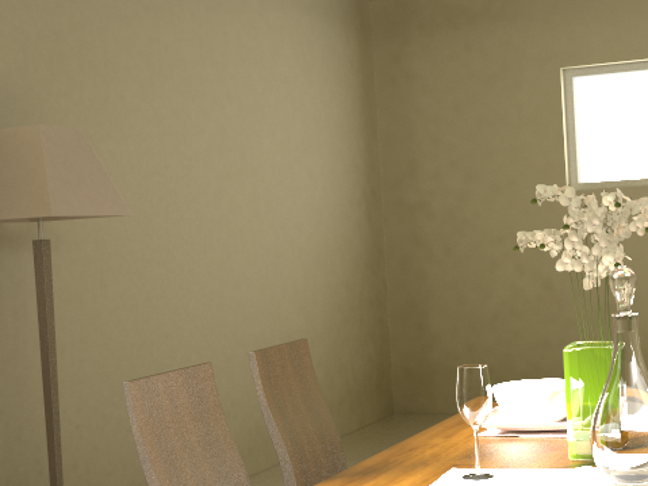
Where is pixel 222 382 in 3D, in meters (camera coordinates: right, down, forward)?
(-0.54, 0.75, 6.51)

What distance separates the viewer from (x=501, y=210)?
8.30m

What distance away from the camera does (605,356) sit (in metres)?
2.53

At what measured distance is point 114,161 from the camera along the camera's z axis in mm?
5717

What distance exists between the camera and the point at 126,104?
5.83 m

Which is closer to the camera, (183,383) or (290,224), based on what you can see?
(183,383)

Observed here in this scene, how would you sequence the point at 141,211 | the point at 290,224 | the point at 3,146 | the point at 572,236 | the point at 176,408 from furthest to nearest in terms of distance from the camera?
the point at 290,224
the point at 141,211
the point at 3,146
the point at 176,408
the point at 572,236

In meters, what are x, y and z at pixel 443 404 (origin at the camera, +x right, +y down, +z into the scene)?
(0.85, 1.15, 8.53)

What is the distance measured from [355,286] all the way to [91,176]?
145 inches

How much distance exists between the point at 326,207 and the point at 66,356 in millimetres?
2832

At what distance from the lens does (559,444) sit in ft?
9.14

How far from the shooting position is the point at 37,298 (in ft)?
15.4

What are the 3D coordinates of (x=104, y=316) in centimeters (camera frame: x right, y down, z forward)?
(-100, 33, 559)

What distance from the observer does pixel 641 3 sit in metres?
7.86

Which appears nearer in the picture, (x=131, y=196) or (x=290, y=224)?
(x=131, y=196)

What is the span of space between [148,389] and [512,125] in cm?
589

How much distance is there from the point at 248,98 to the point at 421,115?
196 cm

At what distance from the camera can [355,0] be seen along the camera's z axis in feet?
27.6

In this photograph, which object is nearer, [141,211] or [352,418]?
[141,211]

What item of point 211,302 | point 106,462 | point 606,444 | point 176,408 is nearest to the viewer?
point 606,444

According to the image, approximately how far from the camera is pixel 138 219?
231 inches

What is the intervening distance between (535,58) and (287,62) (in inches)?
72.6

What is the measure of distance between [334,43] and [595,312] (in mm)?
2526
